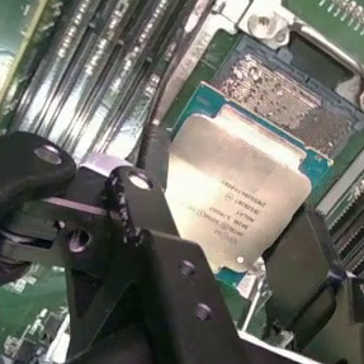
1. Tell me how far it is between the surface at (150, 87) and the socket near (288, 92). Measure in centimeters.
Approx. 4.7 centimeters.
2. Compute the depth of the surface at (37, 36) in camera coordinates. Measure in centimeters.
Approx. 16.6 centimeters.
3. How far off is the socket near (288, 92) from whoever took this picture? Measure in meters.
Approx. 0.171 meters.
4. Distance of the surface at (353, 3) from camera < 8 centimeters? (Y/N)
N.
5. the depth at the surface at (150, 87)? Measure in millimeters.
Approx. 173 millimeters.
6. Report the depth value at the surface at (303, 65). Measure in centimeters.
Approx. 16.9 centimeters.
